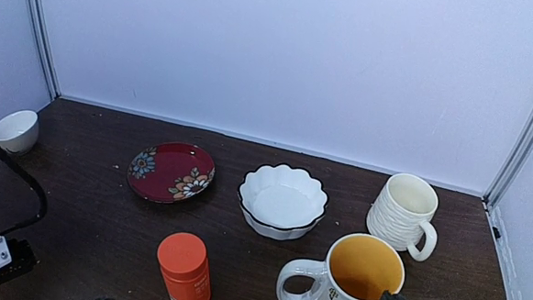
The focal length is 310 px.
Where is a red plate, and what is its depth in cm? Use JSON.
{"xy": [169, 172], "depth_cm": 54.8}
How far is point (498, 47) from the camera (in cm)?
39.8
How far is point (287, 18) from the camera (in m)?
0.512
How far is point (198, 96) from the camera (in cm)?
66.4
